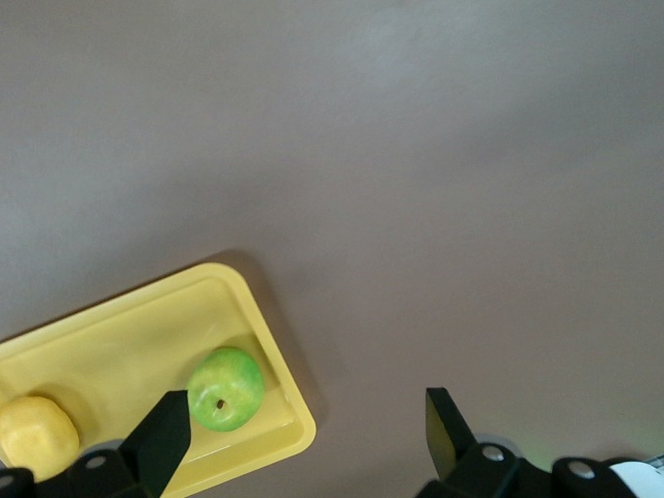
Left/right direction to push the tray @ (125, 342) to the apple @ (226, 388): right.
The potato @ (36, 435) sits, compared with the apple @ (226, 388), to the left in the photo.
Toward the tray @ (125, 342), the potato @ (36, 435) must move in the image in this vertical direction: up.
